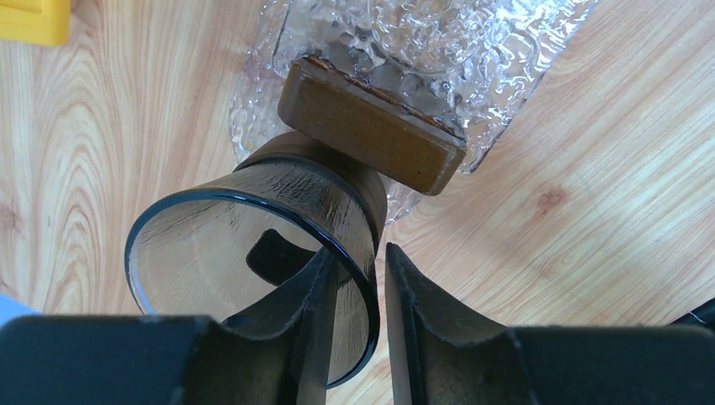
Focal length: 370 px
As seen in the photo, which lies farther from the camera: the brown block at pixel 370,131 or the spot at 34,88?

I think the spot at 34,88.

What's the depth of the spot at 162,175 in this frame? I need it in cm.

About 23.6 cm.

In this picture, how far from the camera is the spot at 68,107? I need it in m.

Its depth is about 0.223 m.

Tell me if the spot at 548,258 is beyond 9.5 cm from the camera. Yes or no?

yes

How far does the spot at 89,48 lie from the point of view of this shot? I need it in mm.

201 mm or so.

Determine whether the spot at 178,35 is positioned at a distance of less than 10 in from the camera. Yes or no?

yes

